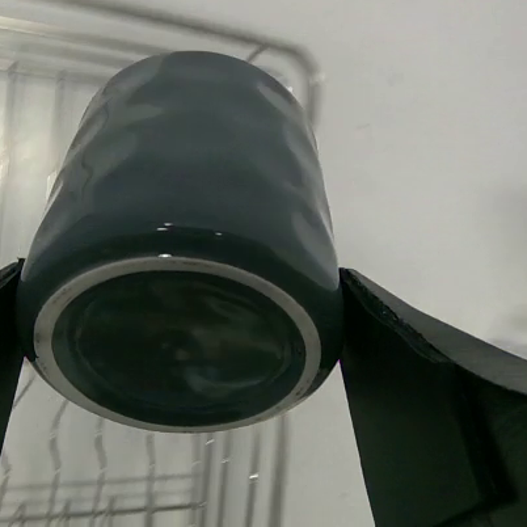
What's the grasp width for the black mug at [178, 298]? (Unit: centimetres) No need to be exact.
7 cm
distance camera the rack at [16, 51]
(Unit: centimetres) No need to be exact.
About 35 cm.
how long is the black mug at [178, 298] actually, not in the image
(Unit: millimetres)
It's 110 mm long.
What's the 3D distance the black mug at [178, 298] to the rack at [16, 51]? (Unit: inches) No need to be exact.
I get 12 in.
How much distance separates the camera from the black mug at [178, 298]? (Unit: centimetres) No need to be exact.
It's roughly 11 cm from the lens.
